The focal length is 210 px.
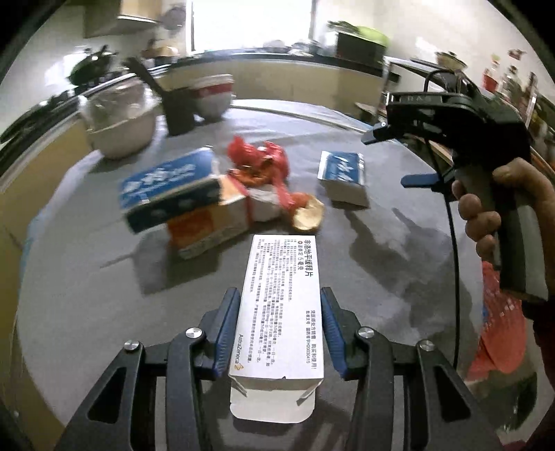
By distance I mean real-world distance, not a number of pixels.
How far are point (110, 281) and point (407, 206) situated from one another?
40.4 centimetres

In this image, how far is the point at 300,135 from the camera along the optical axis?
408 millimetres

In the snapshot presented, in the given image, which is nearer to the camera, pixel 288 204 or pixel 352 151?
pixel 288 204

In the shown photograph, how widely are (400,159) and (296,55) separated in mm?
1307

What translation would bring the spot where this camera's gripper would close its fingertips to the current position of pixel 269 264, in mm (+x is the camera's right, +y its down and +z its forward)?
(-5, -19, 3)

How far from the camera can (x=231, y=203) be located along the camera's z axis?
7.78 inches

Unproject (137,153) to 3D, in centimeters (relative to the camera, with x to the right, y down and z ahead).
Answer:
(-29.5, -17.9, 35.5)

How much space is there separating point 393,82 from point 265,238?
1.874m

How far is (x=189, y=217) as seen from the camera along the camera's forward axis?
17.9cm

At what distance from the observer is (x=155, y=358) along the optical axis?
0.063 meters

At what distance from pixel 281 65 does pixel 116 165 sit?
1.337m

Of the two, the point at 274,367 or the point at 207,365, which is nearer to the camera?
the point at 207,365

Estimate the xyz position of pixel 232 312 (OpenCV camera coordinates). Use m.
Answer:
(-0.022, 0.036, 0.099)

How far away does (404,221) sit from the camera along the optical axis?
0.258 metres

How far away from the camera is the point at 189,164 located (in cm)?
16.2

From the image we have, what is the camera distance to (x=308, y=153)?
35.8 cm

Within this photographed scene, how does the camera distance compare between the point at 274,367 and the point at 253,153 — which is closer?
the point at 274,367

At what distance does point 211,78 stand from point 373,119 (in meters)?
0.878

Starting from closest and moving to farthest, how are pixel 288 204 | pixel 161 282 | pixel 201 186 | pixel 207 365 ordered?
pixel 207 365 → pixel 201 186 → pixel 161 282 → pixel 288 204

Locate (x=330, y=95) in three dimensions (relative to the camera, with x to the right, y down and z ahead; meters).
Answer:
(0.396, -1.061, 1.287)

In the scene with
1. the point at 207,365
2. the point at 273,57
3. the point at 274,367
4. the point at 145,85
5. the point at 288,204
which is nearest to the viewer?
the point at 207,365

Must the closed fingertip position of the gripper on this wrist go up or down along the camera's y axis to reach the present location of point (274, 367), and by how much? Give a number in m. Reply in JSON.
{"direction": "down", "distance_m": 0.025}

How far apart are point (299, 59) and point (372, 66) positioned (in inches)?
26.42

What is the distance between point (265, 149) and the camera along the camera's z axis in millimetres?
278

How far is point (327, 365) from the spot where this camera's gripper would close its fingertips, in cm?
8.0

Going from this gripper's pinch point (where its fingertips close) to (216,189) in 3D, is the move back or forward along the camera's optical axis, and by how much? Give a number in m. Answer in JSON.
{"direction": "forward", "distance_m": 0.040}

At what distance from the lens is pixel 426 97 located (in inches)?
4.50
